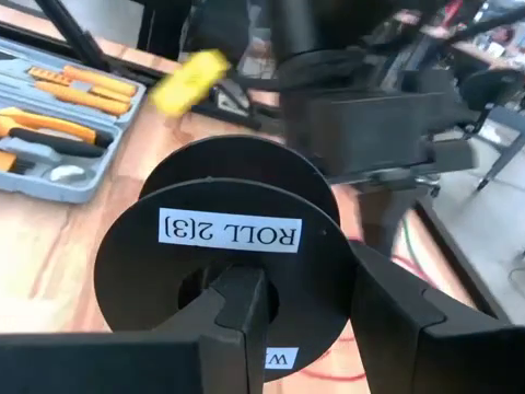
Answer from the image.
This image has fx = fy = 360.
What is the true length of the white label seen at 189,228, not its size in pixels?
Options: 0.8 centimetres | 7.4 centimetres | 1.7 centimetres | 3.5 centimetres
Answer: 3.5 centimetres
